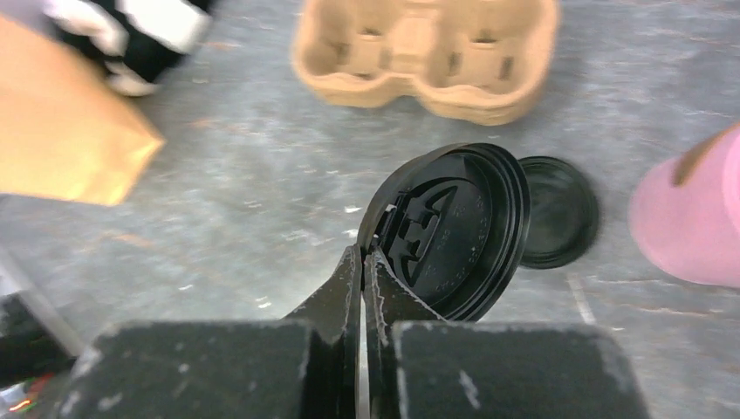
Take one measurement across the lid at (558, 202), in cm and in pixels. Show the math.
Physical size: about 8.7 cm
Opposite edges: (558, 159), (560, 266)
Apparent size = sqrt((560 - 558)^2 + (266 - 159)^2) = 107 px
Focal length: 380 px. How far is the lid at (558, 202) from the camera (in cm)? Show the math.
Distance = focal length * physical size / apparent size = 380 * 8.7 / 107 = 30.9 cm
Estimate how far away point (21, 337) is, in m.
0.48
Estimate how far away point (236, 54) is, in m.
0.46
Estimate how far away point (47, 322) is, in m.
0.51
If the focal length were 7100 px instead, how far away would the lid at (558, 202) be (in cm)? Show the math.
Distance = focal length * physical size / apparent size = 7100 * 8.7 / 107 = 577.3 cm
